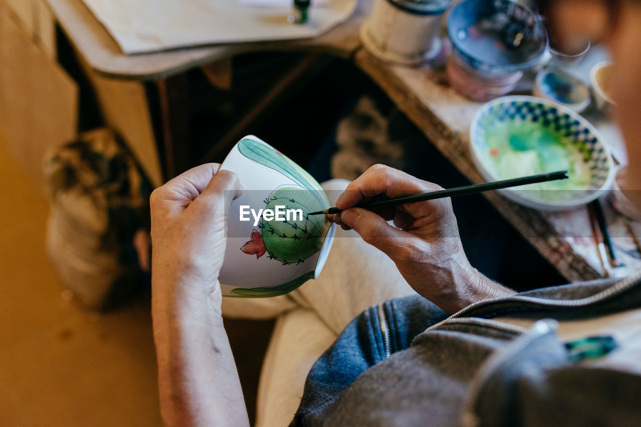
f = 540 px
Would you say the paintbrush @ (454, 191) or the blue and white patterned bowl @ (540, 151) is farther from the camera? Answer in a sentence.

I'd go with the blue and white patterned bowl.

Would you say the spot at (634, 242) or the spot at (99, 231) is farther from the camera? Answer in a sentence.

I'd go with the spot at (99, 231).

Would you say the spot at (146, 33) or the spot at (51, 73) is farther from the camera? Answer in a sentence.

I'd go with the spot at (51, 73).

From the blue and white patterned bowl @ (540, 151), how far is the paintbrush @ (454, 191)? Tell me briefly.

Roughly 220 mm.

